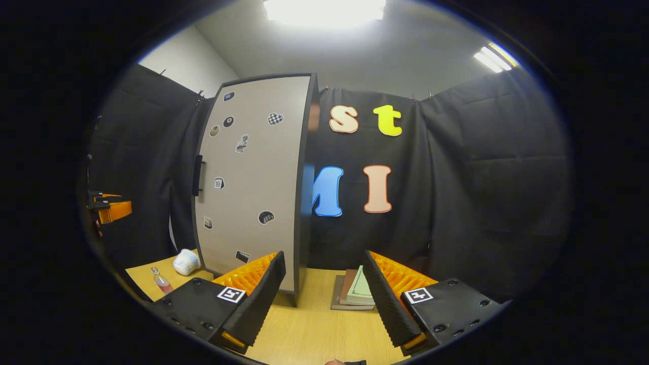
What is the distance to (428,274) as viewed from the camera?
0.618m

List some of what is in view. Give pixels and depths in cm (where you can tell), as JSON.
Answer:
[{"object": "bottle", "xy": [161, 279]}, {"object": "cabinet", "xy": [253, 177], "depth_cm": 44.1}]

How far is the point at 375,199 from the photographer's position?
2.889 ft

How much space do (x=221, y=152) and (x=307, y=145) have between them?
0.280 metres

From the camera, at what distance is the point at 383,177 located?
0.891 m

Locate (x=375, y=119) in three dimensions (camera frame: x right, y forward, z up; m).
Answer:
(0.323, 0.935, 0.491)

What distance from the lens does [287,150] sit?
17.55 inches

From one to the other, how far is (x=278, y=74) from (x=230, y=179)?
1.547ft

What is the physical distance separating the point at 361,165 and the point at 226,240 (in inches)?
30.70

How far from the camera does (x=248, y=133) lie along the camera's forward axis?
44.2 cm

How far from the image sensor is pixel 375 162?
902mm

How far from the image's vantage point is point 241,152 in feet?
1.442

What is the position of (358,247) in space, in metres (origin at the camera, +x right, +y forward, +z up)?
(0.185, 0.847, -0.389)

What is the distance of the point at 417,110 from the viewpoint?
0.906 m

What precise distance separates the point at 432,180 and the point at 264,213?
0.861m

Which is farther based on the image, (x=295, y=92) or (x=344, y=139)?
(x=344, y=139)

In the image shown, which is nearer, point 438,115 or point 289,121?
point 289,121

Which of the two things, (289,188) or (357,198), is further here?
(357,198)
